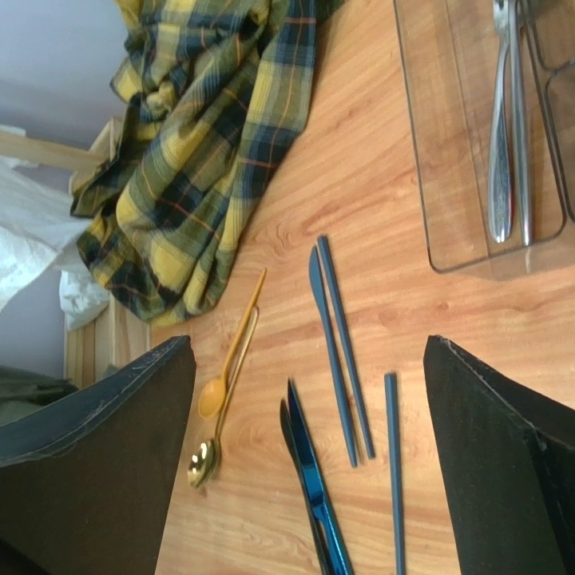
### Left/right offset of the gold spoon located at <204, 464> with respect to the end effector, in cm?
11.1 to the left

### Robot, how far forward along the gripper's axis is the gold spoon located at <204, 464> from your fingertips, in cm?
11.9

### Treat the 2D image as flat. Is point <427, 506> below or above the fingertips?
below

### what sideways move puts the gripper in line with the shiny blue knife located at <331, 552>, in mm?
19 to the right

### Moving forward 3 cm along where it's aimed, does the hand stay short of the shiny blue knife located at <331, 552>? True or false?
false

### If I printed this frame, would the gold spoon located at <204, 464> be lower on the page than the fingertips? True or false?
true

